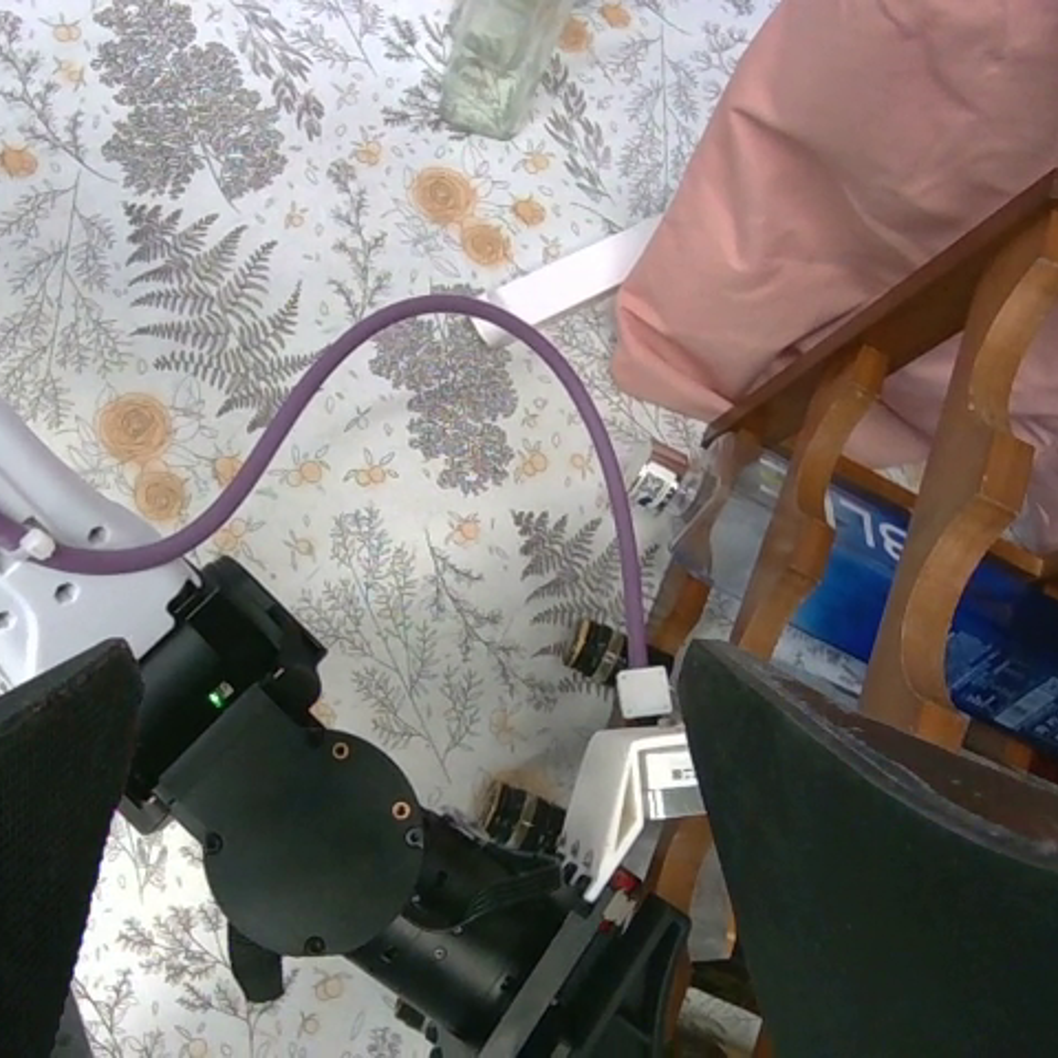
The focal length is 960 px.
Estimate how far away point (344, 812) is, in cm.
25.7
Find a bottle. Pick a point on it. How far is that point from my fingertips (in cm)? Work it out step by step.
Where the fingertips would meet: pixel (414, 657), depth: about 14.9 cm
Bottle: pixel (497, 65), depth: about 61.9 cm
Ahead = object depth - fingertip depth = 61.9 - 14.9 = 47.0 cm
Right of the fingertips: about 5.1 cm
Down from the fingertips: about -32.8 cm
Straight-line distance = sqrt(ahead^2 + right^2 + down^2) = sqrt(47.0^2 + 5.1^2 + (-32.8)^2) = 57.5 cm
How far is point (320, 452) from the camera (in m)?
0.537
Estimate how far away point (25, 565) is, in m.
0.256
